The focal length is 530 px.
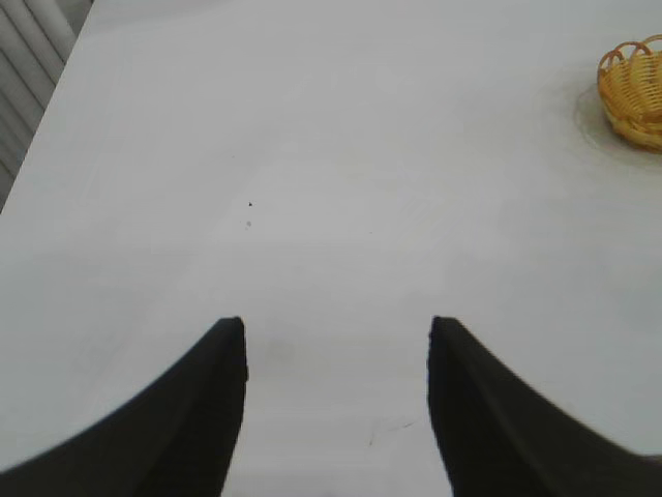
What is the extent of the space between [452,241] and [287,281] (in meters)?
0.129

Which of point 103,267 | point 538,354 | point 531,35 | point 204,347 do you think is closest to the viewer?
point 204,347

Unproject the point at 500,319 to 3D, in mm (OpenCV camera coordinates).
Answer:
(112, 58, 369)

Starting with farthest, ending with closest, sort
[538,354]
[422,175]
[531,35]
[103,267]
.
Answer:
1. [531,35]
2. [422,175]
3. [103,267]
4. [538,354]

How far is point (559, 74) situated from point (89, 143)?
1.442 feet

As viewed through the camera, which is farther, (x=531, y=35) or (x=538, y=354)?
(x=531, y=35)

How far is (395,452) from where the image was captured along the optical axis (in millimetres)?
320

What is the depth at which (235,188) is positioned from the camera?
44.0 cm

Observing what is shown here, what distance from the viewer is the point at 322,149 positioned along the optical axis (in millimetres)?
464

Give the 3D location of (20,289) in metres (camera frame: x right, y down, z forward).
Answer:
(-0.229, 0.039, 0.388)

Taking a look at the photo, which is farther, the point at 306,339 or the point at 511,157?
the point at 511,157

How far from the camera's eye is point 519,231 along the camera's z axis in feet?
1.350

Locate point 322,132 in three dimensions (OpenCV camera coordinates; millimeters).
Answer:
(-14, -92, 477)

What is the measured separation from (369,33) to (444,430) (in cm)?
51.4

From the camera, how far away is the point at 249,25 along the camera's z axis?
57.0 centimetres

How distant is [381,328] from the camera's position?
367 millimetres

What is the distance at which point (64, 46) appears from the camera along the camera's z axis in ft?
2.136

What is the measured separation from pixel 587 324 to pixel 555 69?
0.273 metres

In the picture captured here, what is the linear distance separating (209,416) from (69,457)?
2.8 cm

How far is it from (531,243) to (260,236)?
206 millimetres

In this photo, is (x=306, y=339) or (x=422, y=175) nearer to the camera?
(x=306, y=339)

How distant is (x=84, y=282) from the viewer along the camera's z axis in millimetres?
391

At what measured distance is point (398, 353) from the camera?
356mm
